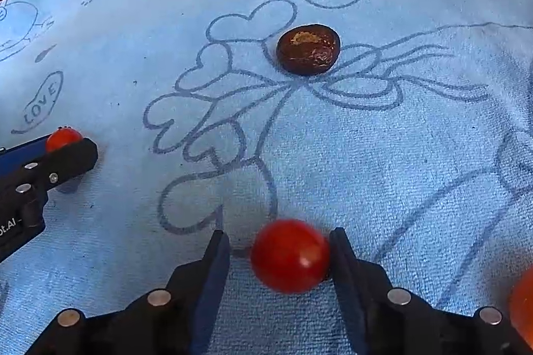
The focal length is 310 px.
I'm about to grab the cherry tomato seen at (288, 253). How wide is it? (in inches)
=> Roughly 1.1in.
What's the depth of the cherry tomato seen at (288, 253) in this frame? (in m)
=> Roughly 0.100m.
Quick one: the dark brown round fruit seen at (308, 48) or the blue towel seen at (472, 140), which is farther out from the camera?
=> The dark brown round fruit.
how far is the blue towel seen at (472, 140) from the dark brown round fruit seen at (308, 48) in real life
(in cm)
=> Roughly 10.7cm.
